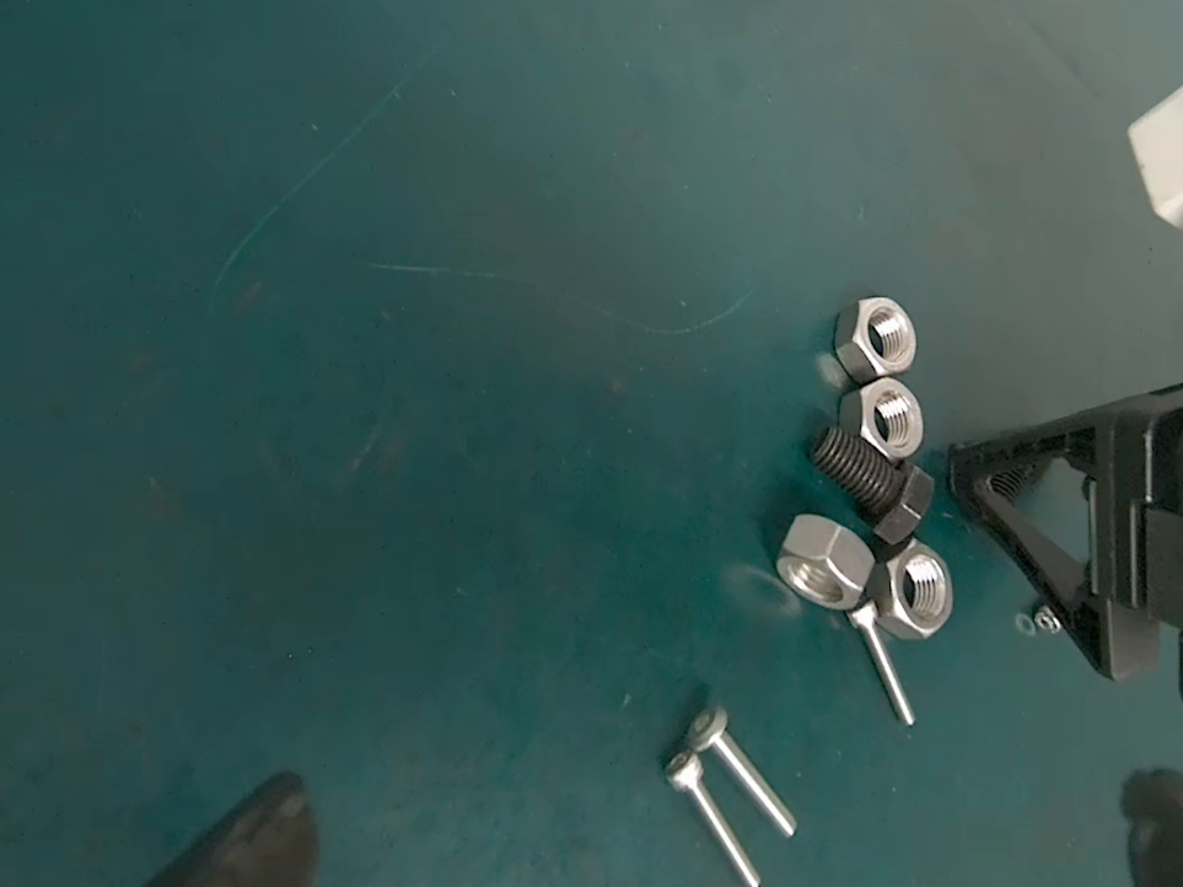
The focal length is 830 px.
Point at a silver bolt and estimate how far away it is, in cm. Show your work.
Pixel: (687, 762)
Edges: (676, 755), (737, 873)
Size in the image = sqrt((737 - 676)**2 + (873 - 755)**2) = 133 px
Real size ~ 3.2 cm
Depth = focal length * real size / size in the image = 830 * 3.2 / 133 = 20.0 cm
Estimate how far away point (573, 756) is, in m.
0.191
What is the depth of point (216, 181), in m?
0.184
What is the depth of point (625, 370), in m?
0.224
